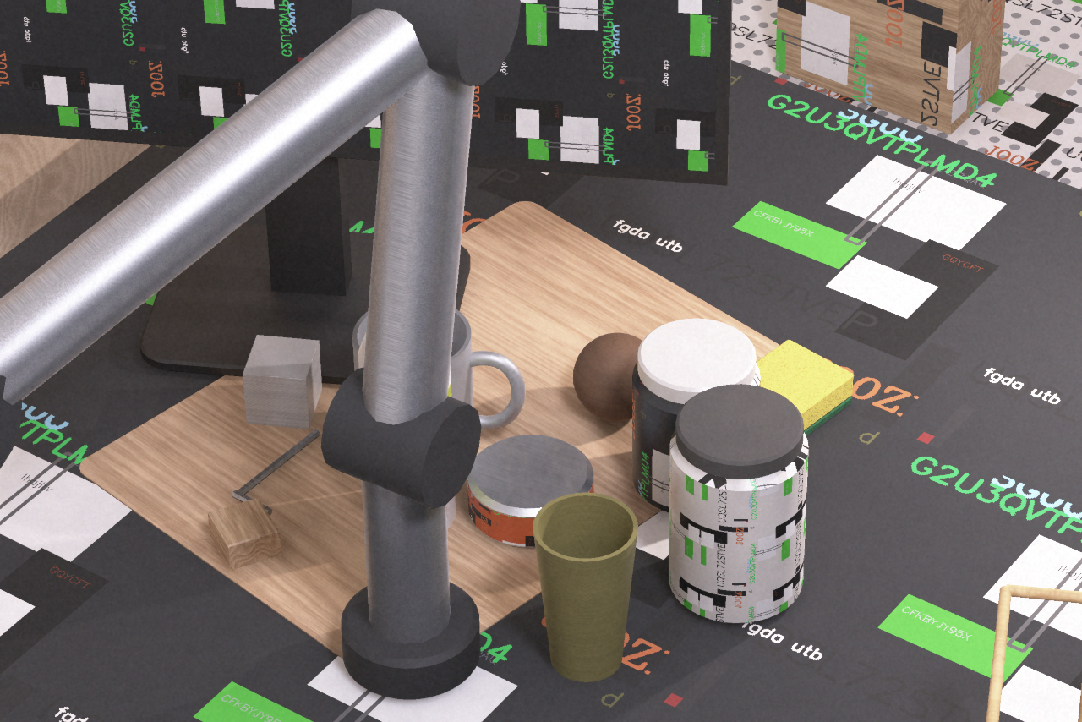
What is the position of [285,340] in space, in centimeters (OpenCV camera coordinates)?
(-17.8, -1.4, 259.9)

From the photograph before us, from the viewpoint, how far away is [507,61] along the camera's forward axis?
2535 millimetres

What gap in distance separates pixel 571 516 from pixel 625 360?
0.21 meters

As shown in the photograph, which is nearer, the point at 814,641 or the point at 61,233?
the point at 814,641

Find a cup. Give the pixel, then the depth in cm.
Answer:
(586, 581), 232.5 cm

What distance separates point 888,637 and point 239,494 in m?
0.45

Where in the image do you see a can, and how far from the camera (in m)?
(522, 484), 2.488 m

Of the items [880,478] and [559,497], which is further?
[880,478]

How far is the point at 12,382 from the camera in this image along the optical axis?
208.0 centimetres

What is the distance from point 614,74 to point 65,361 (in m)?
0.57

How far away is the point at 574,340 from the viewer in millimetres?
2667

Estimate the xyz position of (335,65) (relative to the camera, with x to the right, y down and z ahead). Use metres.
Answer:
(-0.117, -0.168, 2.120)

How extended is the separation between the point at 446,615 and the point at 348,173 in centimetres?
55.7

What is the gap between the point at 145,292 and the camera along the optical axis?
210.4cm

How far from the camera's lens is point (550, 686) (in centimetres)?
238.8

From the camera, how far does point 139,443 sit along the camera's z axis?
8.473ft

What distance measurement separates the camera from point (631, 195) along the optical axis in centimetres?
280.5

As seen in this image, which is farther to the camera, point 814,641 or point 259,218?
point 259,218

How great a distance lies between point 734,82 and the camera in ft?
9.59
